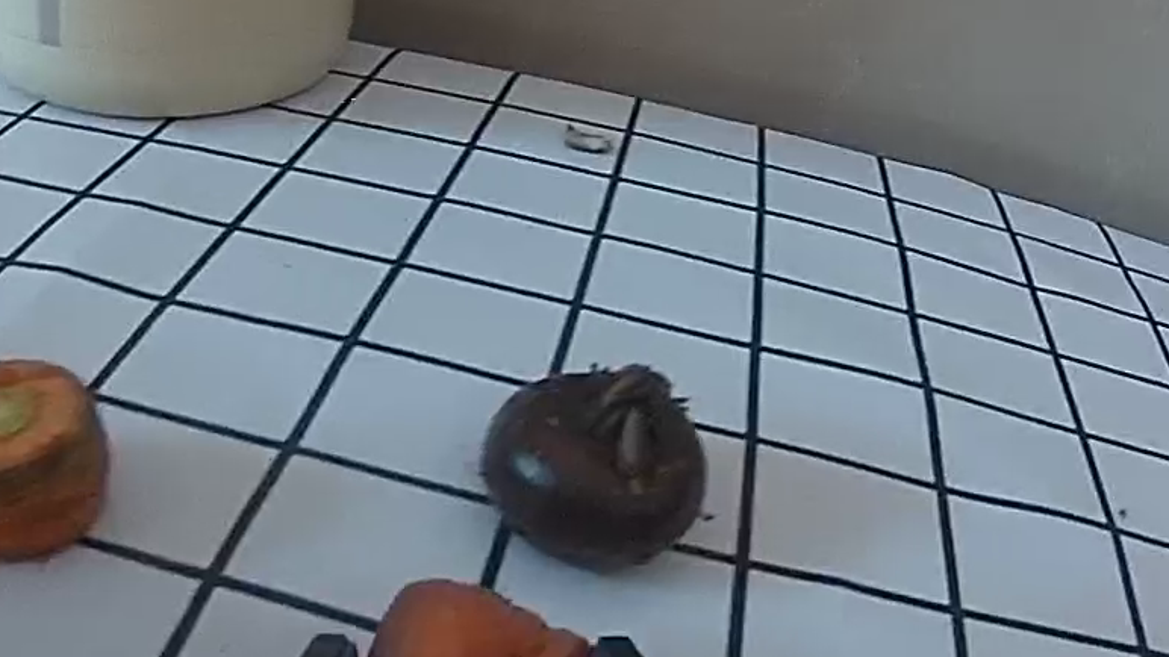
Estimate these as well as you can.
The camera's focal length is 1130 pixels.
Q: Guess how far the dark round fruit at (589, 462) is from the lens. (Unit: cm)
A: ~20.5 centimeters.
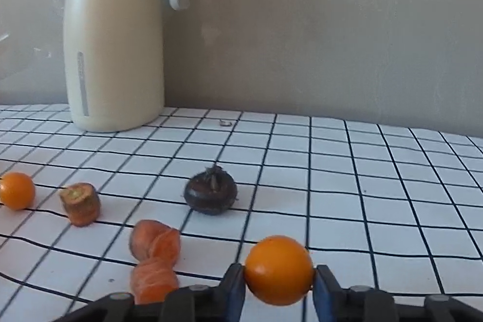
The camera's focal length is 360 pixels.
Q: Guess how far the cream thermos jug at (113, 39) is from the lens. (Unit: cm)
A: ~36.8 centimeters.
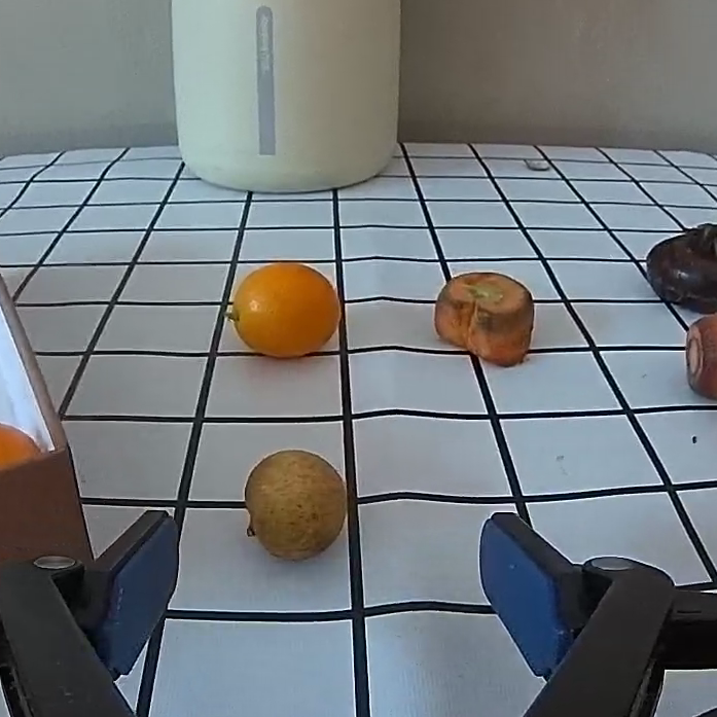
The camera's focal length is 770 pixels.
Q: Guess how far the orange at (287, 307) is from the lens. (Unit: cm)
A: ~26.4 centimeters.
